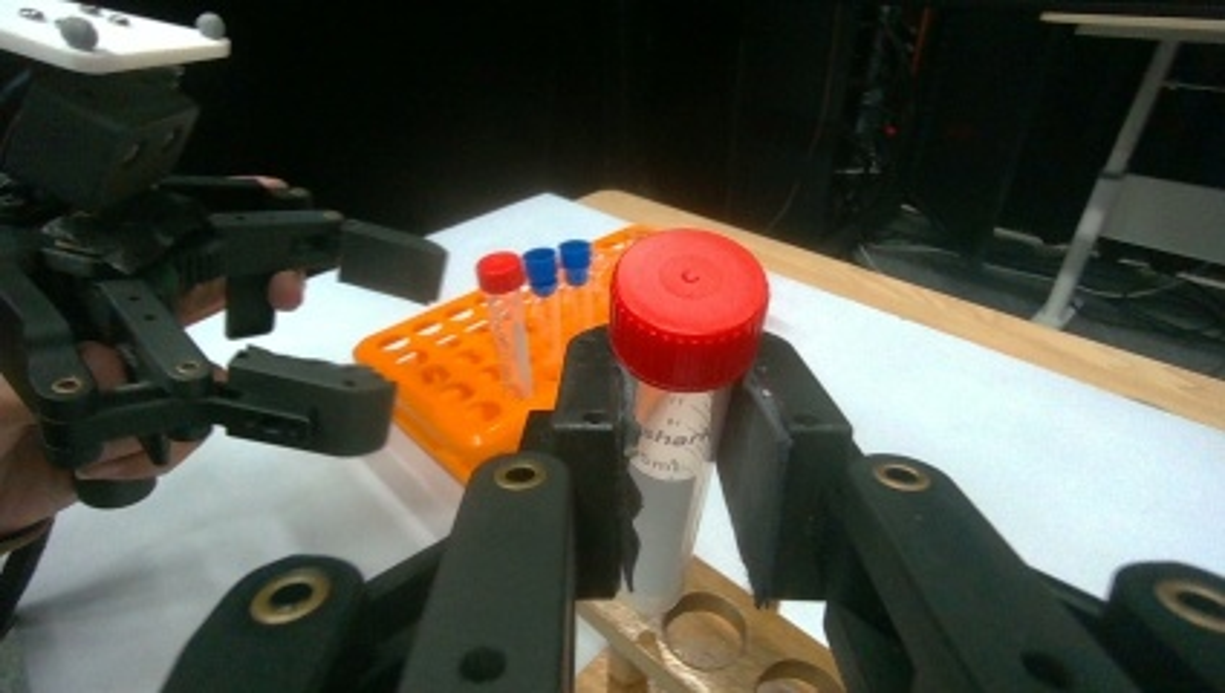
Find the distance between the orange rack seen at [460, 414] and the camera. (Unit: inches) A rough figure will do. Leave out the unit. 12
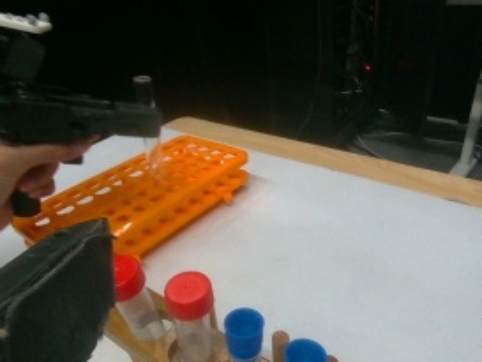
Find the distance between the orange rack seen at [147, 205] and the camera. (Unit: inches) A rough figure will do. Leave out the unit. 15
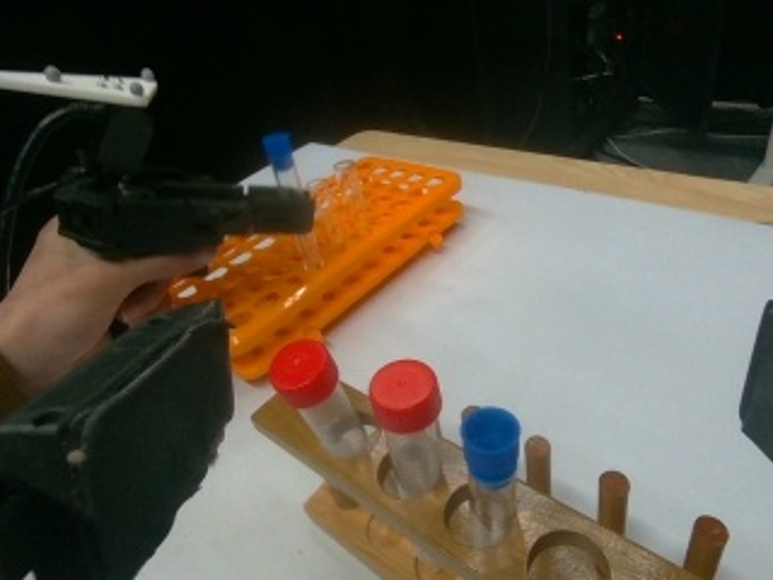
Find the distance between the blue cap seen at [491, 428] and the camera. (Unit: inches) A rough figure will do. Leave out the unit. 6
